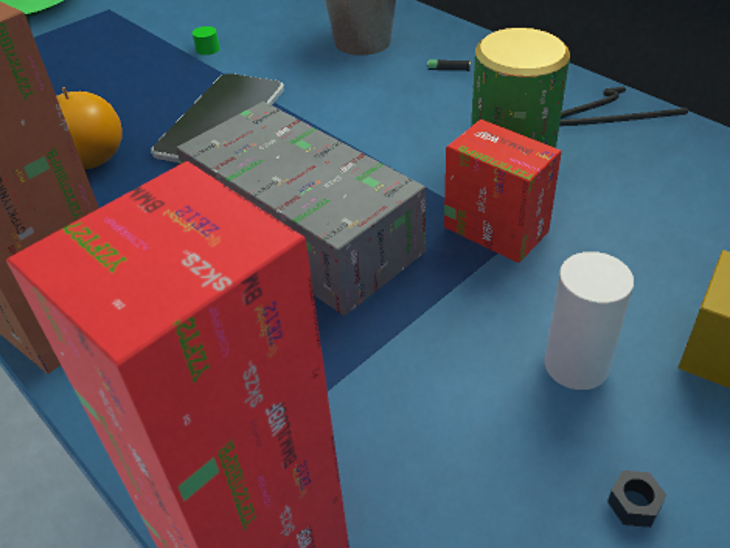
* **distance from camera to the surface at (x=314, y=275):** 52.0 cm
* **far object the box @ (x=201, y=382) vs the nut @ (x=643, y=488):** the nut
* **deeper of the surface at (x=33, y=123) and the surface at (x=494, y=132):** the surface at (x=494, y=132)
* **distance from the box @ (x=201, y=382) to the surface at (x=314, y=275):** 28.1 cm
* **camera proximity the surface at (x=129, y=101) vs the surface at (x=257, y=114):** the surface at (x=257, y=114)
